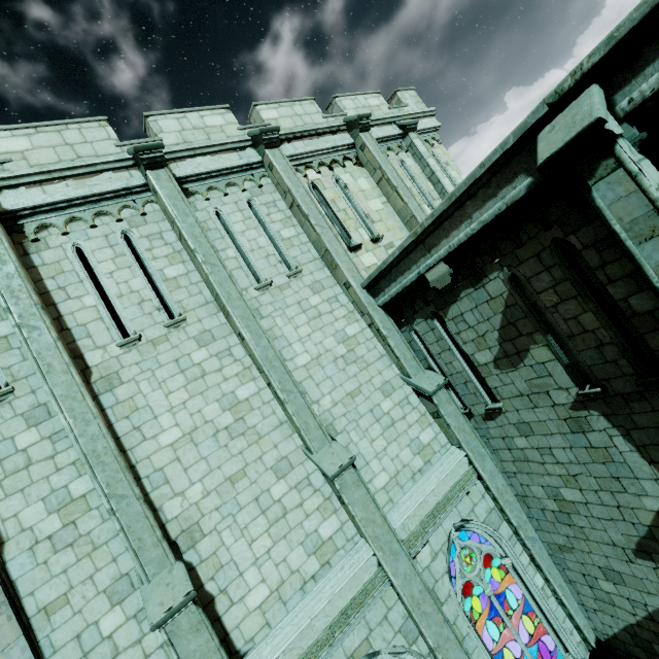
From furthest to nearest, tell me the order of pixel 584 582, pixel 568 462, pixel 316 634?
pixel 584 582 → pixel 568 462 → pixel 316 634

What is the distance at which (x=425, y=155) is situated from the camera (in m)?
12.4

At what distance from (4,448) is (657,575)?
11.7 m

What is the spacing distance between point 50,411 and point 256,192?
6978 millimetres

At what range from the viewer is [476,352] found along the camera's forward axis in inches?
287

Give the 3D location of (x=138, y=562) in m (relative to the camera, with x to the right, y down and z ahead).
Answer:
(-3.05, 3.72, 5.26)

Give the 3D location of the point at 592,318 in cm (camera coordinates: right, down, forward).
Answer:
(418, -17, 524)

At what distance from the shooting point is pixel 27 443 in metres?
5.65

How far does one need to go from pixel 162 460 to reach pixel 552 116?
8244 millimetres

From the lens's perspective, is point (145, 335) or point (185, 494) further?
point (145, 335)

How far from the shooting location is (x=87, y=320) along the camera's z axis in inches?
262

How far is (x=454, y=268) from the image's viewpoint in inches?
262

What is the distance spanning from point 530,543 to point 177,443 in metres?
8.32

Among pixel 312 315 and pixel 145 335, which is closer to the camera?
pixel 145 335

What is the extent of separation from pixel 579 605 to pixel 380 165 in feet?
42.4

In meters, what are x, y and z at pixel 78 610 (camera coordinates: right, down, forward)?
(-3.85, 4.31, 5.06)

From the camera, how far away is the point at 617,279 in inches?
188

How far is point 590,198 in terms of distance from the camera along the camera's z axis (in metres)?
4.22

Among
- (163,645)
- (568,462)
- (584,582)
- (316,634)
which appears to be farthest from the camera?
(584,582)

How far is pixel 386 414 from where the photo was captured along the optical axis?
8.11 metres

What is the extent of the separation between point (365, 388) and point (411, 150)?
31.5 ft

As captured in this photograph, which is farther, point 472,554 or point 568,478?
point 472,554

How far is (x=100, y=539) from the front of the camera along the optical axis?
5.47m
